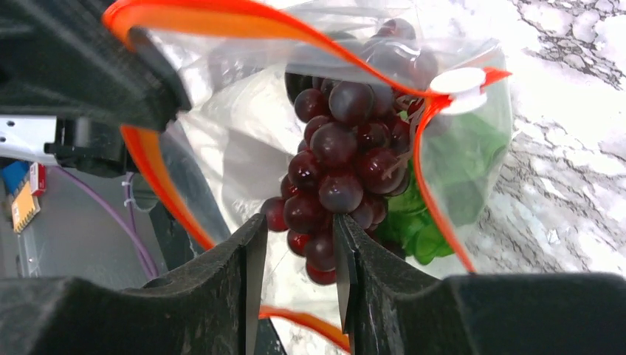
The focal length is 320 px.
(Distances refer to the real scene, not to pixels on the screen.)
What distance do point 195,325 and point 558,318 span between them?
2.13 inches

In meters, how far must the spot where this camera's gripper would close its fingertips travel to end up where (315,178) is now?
0.020

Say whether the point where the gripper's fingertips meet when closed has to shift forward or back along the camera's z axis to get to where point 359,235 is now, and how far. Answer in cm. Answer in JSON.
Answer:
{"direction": "back", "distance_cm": 3.8}

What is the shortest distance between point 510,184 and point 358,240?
210 mm

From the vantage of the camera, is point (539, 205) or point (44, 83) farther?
point (539, 205)

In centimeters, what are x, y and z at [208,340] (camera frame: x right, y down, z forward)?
(-2.2, 3.3, 6.4)

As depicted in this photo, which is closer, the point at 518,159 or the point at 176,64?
the point at 176,64

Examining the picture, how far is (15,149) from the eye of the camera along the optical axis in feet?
1.107

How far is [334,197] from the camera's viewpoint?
0.467 feet

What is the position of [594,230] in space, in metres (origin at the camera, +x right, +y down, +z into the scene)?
(0.201, 0.036, 0.227)

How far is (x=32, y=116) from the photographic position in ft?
0.324

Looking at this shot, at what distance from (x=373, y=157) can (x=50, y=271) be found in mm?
780

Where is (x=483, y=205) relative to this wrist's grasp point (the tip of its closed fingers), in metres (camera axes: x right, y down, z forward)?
(0.144, 0.002, 0.110)

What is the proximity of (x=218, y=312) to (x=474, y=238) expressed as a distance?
25.1 centimetres

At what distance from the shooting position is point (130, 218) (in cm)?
51.7

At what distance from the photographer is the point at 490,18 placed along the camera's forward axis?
11.00 inches

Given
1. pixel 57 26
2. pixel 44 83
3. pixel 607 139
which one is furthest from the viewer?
pixel 607 139

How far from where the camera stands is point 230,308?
0.081 metres

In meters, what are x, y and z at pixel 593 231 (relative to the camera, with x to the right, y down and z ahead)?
(0.201, 0.037, 0.228)

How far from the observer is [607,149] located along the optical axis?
22.9 centimetres

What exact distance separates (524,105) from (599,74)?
5.1 cm

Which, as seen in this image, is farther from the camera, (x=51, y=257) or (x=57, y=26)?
(x=51, y=257)

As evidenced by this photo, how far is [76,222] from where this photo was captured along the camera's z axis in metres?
0.615

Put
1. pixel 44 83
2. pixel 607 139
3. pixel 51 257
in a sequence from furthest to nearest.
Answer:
1. pixel 51 257
2. pixel 607 139
3. pixel 44 83

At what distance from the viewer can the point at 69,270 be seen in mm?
610

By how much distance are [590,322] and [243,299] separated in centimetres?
8.2

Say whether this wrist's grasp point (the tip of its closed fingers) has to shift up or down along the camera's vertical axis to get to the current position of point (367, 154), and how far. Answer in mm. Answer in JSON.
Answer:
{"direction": "up", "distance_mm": 31}
